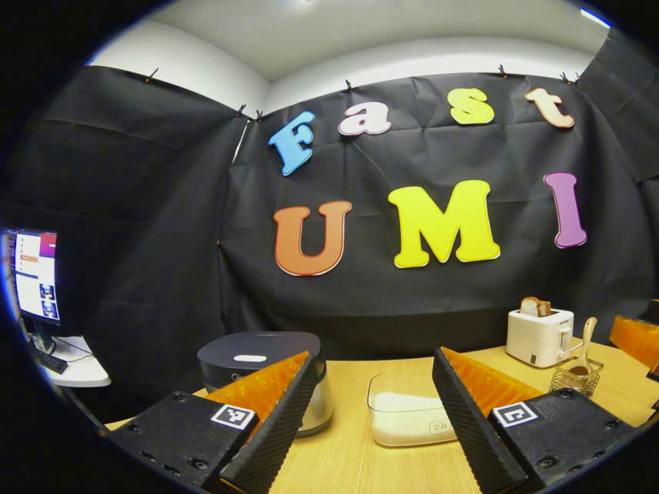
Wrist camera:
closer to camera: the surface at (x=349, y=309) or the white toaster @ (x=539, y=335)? The nearer one is the white toaster @ (x=539, y=335).
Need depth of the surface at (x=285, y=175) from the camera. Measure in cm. 101.0 cm from the camera.
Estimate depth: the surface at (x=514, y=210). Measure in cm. The depth is 56.7 cm.
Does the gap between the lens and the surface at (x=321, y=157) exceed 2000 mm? No
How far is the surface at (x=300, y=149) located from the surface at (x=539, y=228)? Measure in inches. About 38.9 in apart.
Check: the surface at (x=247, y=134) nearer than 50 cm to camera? No
